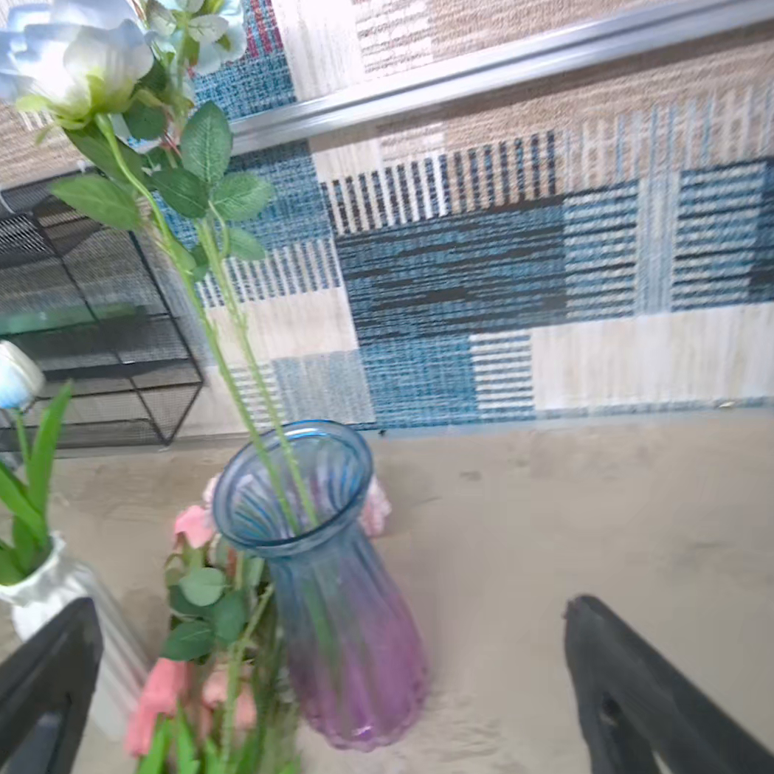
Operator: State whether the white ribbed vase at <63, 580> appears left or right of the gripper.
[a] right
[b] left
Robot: b
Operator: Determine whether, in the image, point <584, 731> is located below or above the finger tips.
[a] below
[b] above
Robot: a
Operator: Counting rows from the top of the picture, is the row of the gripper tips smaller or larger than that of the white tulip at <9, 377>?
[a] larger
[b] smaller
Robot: a
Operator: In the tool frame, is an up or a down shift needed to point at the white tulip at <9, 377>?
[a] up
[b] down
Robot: b
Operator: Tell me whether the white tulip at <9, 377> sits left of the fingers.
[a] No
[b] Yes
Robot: b
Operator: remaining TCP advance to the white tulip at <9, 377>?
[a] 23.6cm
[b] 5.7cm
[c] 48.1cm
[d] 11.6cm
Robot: a
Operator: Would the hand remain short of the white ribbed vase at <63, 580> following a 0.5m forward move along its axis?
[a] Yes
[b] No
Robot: b
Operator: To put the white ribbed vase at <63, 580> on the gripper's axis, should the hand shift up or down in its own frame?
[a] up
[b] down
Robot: b
